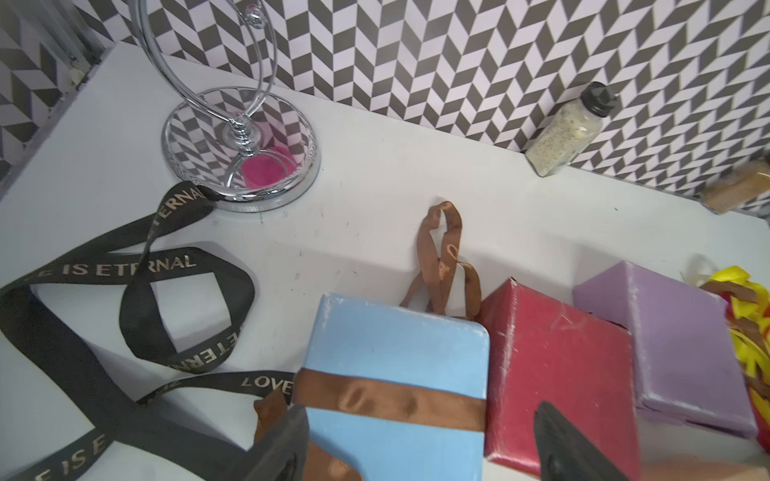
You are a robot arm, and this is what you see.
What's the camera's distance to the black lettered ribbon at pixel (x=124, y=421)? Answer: 20.0 centimeters
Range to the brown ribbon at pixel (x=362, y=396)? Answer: 18.2 centimeters
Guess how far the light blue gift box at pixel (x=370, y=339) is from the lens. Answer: 19.6 centimeters
